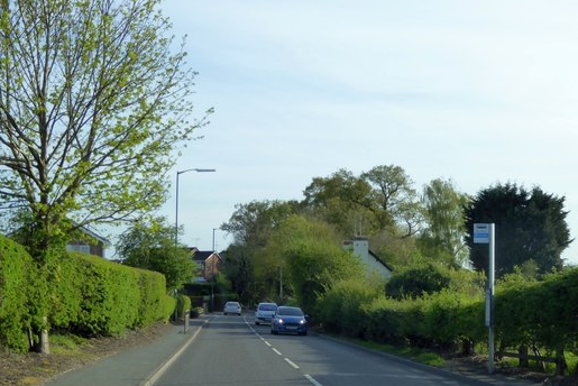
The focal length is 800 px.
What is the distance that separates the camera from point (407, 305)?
93.0 feet

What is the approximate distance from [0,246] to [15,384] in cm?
296

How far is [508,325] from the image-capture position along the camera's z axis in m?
18.6

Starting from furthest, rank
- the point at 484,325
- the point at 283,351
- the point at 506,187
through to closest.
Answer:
1. the point at 506,187
2. the point at 283,351
3. the point at 484,325

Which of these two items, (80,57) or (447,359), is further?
(447,359)

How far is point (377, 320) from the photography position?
33.0 metres

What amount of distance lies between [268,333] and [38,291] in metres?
26.8

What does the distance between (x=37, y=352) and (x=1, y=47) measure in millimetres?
7711

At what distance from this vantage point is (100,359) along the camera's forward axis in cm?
2270

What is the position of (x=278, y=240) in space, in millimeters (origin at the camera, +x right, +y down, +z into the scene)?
(-957, 4545, 75832)

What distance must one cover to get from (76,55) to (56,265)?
553 centimetres

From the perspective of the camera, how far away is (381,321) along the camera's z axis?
3251 centimetres

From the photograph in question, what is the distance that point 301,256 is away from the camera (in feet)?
181

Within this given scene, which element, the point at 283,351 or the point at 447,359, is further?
the point at 283,351

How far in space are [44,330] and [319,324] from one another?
34.3 metres

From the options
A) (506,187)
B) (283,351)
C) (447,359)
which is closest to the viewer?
(447,359)

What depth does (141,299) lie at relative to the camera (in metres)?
37.2

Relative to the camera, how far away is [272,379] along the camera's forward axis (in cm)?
1846

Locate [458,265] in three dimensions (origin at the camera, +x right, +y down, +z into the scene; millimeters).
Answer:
(14226, 6077, 66444)

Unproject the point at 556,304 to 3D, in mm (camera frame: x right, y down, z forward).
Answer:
(5380, 2249, 15889)

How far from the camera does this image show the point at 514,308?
18127mm

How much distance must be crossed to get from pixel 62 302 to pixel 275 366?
6293 millimetres
